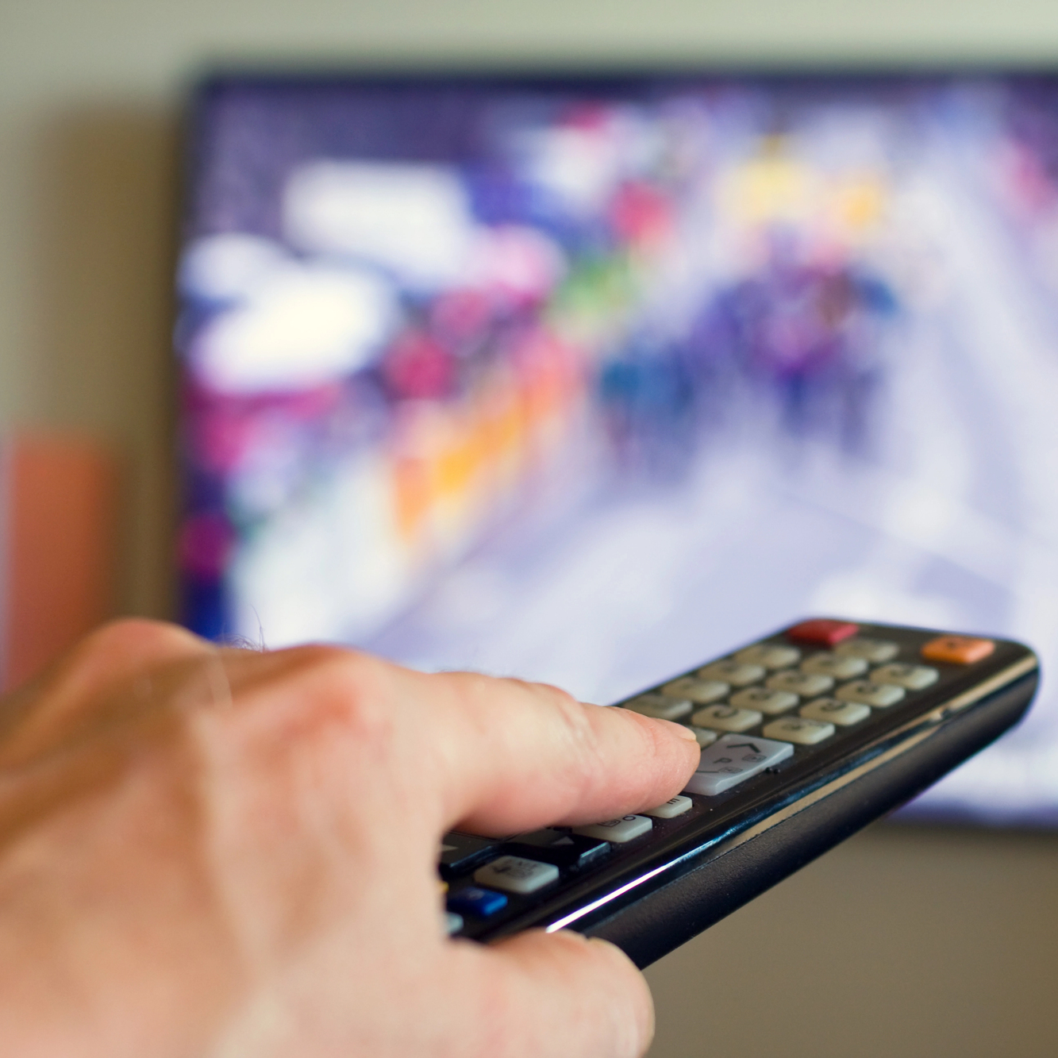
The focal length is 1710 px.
Q: State how much farther from the camera the remote control at pixel (752,780) is than the spot at (591,759). Roughly is fine.
A: Approximately 5 cm.
Q: Order the spot at (314,867) and the spot at (663,882) by distance to the camera: which is closest?
A: The spot at (314,867).
Q: Give me the range from the camera to the spot at (265,802). Roughly is fine.
A: Approximately 21 cm.
